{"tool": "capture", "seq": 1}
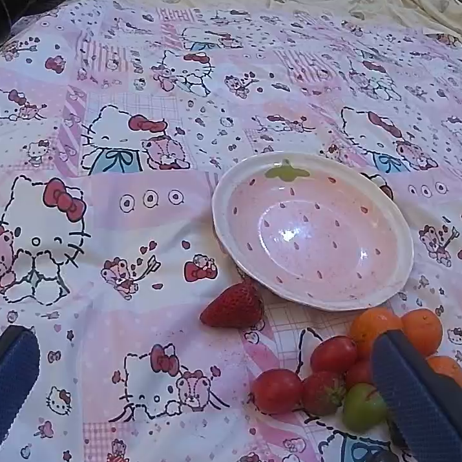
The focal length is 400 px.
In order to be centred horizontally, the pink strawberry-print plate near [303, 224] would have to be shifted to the left.
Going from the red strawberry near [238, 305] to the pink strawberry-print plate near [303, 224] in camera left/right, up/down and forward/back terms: 7.4 cm right, 5.7 cm up and 10.7 cm forward.
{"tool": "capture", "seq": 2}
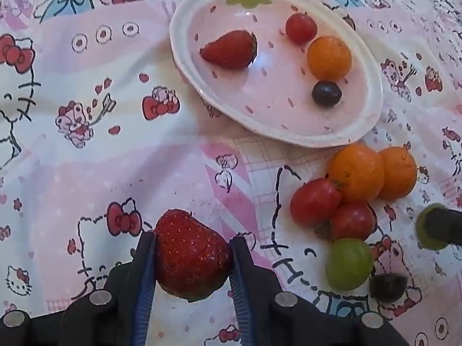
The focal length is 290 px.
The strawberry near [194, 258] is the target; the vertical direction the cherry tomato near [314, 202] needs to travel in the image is down.
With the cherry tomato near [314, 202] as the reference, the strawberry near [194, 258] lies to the left in the picture.
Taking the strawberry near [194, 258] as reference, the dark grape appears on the right side in the photo.
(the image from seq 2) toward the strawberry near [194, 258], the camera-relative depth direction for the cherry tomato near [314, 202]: closer
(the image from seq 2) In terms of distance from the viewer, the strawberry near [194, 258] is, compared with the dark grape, closer.
